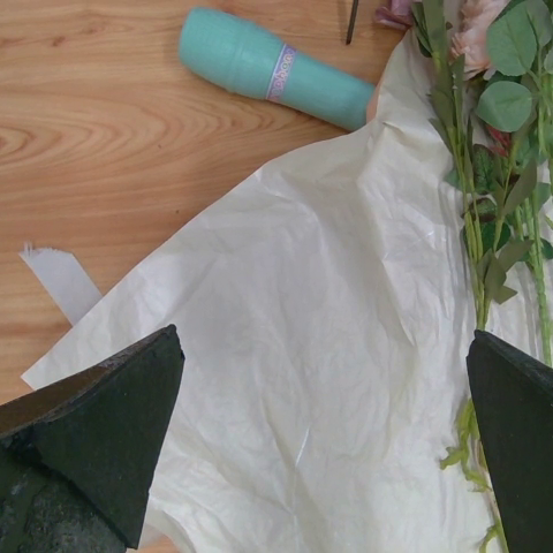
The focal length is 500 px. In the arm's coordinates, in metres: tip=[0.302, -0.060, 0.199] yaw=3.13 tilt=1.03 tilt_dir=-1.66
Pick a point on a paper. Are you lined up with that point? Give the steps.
Paper: at (304, 282)
Where the gripper would land, going straight down: (287, 344)
Offset right in the image ≈ 0.009 m
Offset up in the image ≈ 0.036 m
Image right, in the arm's axes = (cos(yaw), sin(yaw)) = (cos(3.13), sin(3.13)) = (-1.000, 0.012)
Image up, in the arm's axes = (-sin(yaw), cos(yaw)) = (-0.012, -1.000)
Move = offset right · image right + offset up · image up = 0.009 · (-1.000, 0.012) + 0.036 · (-0.012, -1.000) = (-0.009, -0.036) m
Goal = tip + move = (0.302, -0.060) + (-0.009, -0.036) = (0.293, -0.096) m
Distance to move = √((-0.009)² + (-0.036)²) = 0.037 m
Lined up (within 0.02 m)? 0.037 ≥ 0.02, so no
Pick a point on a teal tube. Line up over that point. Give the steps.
Teal tube: at (229, 51)
Where the gripper would land, going straight down: (287, 344)
Offset right in the image ≈ -0.041 m
Offset up in the image ≈ 0.179 m
Image right, in the arm's axes = (cos(yaw), sin(yaw)) = (cos(3.13), sin(3.13)) = (-1.000, 0.012)
Image up, in the arm's axes = (-sin(yaw), cos(yaw)) = (-0.012, -1.000)
Move = offset right · image right + offset up · image up = -0.041 · (-1.000, 0.012) + 0.179 · (-0.012, -1.000) = (0.039, -0.179) m
Goal = tip + move = (0.302, -0.060) + (0.039, -0.179) = (0.341, -0.239) m
Distance to move = √(0.039² + (-0.179)²) = 0.183 m
Lined up to begin with (within 0.02 m)? 0.183 ≥ 0.02, so no
